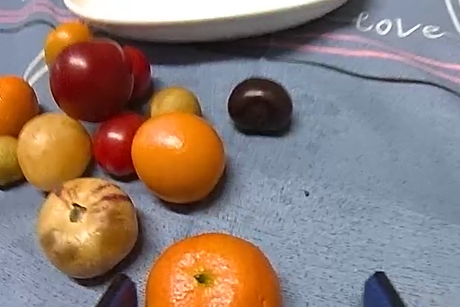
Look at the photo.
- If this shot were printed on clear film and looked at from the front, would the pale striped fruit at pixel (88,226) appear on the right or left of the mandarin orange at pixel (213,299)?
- Left.
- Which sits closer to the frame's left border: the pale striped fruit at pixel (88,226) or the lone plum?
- The pale striped fruit.
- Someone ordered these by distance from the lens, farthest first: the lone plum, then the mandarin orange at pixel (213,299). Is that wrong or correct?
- Correct.
